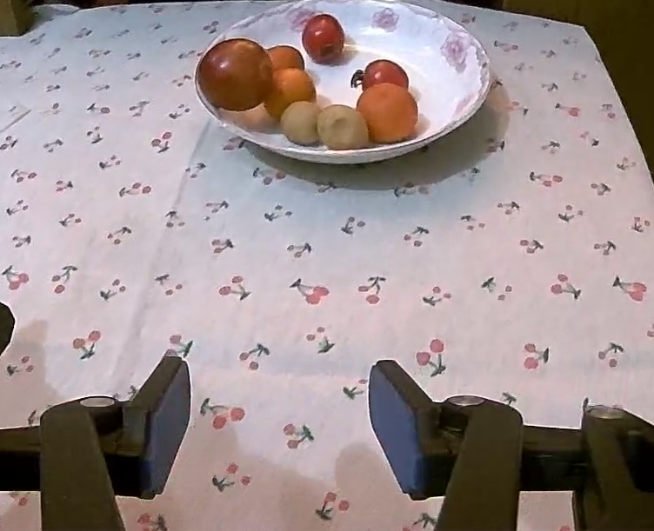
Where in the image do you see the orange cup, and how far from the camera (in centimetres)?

no orange cup visible

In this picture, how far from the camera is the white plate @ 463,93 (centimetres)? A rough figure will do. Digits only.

38

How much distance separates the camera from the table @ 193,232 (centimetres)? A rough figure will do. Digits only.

33

